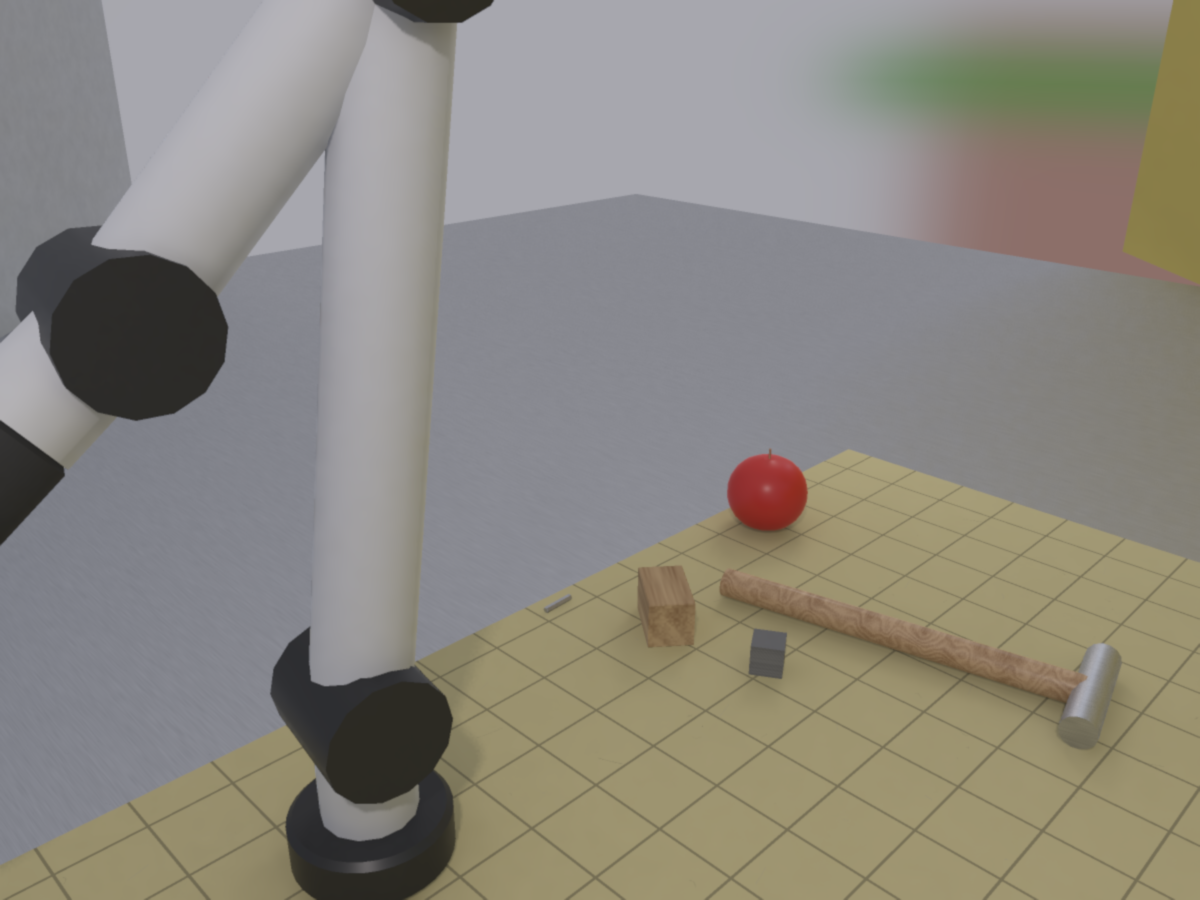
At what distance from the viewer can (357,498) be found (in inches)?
21.16

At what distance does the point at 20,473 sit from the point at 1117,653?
764 millimetres

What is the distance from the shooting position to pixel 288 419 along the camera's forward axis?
3.187 meters

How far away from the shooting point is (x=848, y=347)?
3907 millimetres

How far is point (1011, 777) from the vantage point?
71.7 cm

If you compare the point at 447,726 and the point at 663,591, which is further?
the point at 663,591

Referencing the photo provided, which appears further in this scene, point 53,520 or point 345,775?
point 53,520

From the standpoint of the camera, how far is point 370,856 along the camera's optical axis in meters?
0.600

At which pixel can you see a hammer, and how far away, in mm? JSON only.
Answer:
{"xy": [952, 652], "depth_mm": 823}

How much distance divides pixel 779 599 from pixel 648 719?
184 millimetres

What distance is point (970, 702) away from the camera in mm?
795

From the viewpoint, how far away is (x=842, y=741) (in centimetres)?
75.1

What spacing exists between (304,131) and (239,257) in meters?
0.069

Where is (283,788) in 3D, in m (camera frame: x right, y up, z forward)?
(-0.213, -0.228, 0.702)

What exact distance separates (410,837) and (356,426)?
256mm

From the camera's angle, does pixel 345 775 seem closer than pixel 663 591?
Yes

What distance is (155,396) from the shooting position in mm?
483

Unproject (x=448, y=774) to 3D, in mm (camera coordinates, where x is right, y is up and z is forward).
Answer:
(-104, -223, 716)
